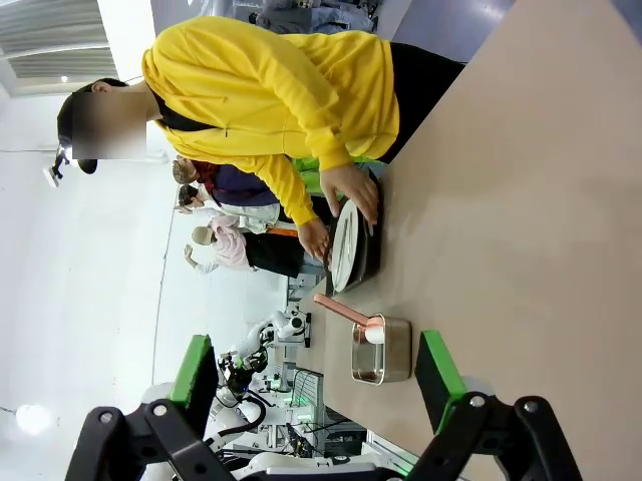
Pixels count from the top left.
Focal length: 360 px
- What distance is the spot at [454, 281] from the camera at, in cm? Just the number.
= 50.7
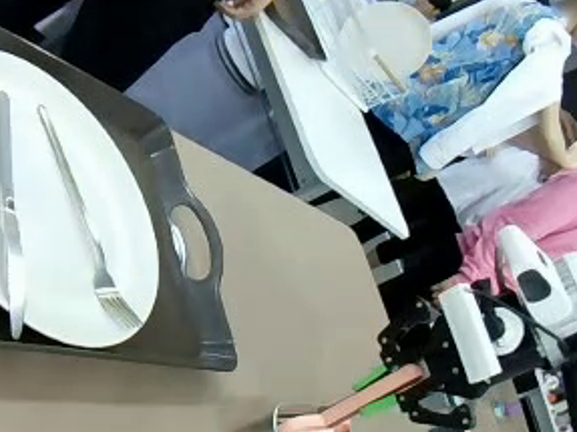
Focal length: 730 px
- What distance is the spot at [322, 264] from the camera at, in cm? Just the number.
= 108.0
